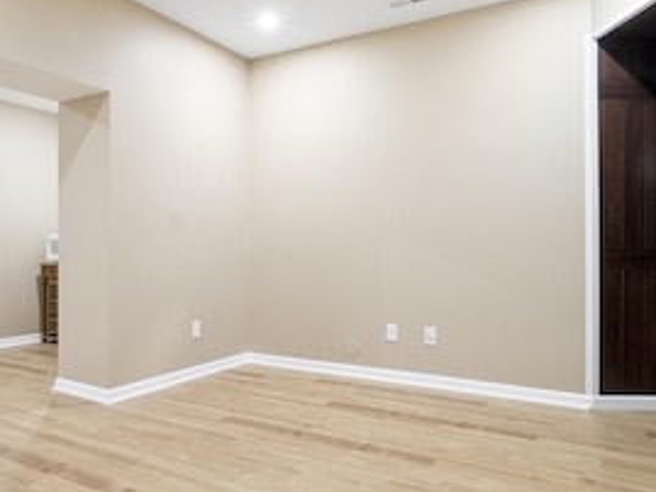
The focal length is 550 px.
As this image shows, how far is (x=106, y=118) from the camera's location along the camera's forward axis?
3321mm

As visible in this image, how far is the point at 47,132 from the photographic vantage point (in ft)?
18.6

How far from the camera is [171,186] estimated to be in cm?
380

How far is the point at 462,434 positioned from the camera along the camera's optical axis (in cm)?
294

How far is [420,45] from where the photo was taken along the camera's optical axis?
13.1ft

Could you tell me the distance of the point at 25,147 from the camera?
546cm

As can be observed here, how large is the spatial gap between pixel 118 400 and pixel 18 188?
3240 mm

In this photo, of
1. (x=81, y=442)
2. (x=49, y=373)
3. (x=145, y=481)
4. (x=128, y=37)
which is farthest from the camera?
(x=49, y=373)

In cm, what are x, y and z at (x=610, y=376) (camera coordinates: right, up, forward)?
(166, -79, 346)

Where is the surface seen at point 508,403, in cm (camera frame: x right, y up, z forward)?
(110, -100, 355)

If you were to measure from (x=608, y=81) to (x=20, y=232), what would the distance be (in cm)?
529

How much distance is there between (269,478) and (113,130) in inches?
90.3

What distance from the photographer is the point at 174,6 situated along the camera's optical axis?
3574 millimetres

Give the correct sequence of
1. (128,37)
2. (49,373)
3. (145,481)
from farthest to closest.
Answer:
(49,373), (128,37), (145,481)

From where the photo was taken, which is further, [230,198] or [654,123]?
[230,198]

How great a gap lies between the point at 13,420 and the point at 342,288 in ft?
7.85

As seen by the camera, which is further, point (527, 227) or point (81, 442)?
point (527, 227)

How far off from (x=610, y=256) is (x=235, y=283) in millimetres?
2642

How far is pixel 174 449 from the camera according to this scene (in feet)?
8.46

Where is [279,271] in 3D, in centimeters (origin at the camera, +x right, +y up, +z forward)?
(-45, -22, 449)

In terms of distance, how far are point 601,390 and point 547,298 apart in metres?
0.62

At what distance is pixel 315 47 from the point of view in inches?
172

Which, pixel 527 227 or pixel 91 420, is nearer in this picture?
pixel 91 420
